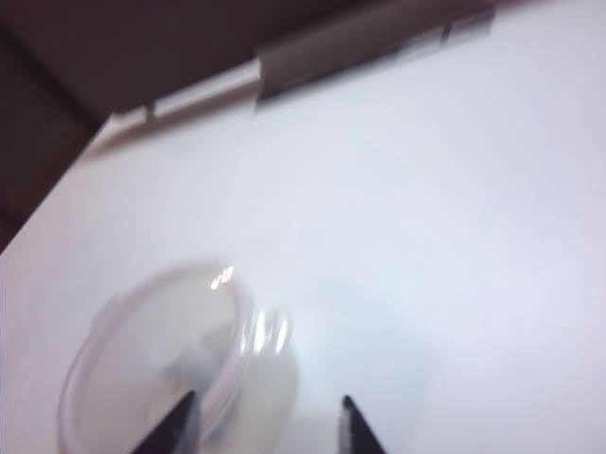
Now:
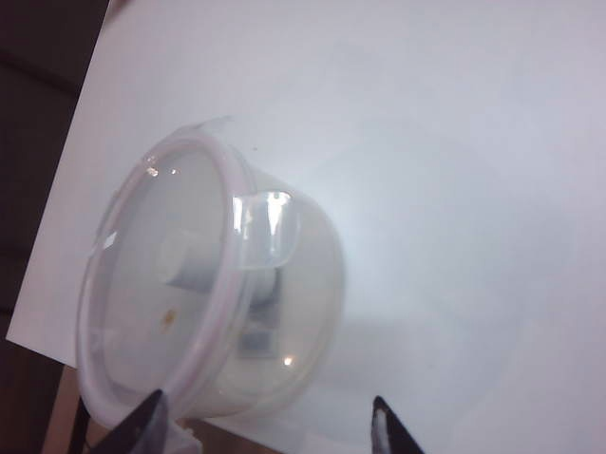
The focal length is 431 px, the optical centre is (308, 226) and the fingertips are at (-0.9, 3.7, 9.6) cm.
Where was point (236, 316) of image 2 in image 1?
[234, 388]
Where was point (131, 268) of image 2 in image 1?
[121, 358]
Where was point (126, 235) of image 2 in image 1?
[118, 331]
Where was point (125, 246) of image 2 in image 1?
[116, 339]
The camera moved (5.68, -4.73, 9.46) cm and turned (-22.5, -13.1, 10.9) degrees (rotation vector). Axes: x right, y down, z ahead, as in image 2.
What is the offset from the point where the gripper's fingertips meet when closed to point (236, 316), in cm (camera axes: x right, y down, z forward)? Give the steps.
In image 1: (234, 388)
Lens distortion: small
Without the rotation = (234, 388) rotated by (22.5, 13.1, -10.9) degrees = (350, 213)
Parallax in x = 350 - 236 = 114 px
Pixels from centre = 350 - 308 = 42 px
Depth = (focal length * move right - pixels from centre * move ahead) / parallax = (431 * 5.68 - 42 * 9.46) / 114 = (2448.08 - 397.32) / 114 = 2050.76 / 114 = 18.0 cm
Right of the camera = (x - centre x) * depth / focal length = (236 - 308) * 18.0 / 431 = -3.0 cm
Down from the camera = (y - centre y) * depth / focal length = (316 - 226) * 18.0 / 431 = 3.8 cm
From the fingertips = (right, down, depth) - fingertips = (-3.0, 3.8, 18.0) - (-0.9, 3.7, 9.6) = (-2.1, 0.1, 8.4) cm
If I closed now, would that point be between the fingertips? no
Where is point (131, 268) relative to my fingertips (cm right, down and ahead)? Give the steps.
In image 1: (121, 358)
Lens distortion: small
Without the rotation = (121, 358) rotated by (22.5, 13.1, -10.9) degrees = (245, 203)
Parallax in x = 245 - 131 = 114 px
Pixels from centre = 245 - 308 = -63 px
Depth = (focal length * move right - pixels from centre * move ahead) / parallax = (431 * 5.68 - (-63) * 9.46) / 114 = (2448.08 - (-595.98)) / 114 = 3044.06 / 114 = 26.7 cm
Right of the camera = (x - centre x) * depth / focal length = (131 - 308) * 26.7 / 431 = -11.0 cm
Down from the camera = (y - centre y) * depth / focal length = (268 - 226) * 26.7 / 431 = 2.6 cm
From the fingertips = (right, down, depth) - fingertips = (-11.0, 2.6, 26.7) - (-0.9, 3.7, 9.6) = (-10.1, -1.1, 17.1) cm
If I closed now, would that point be between the fingertips? no
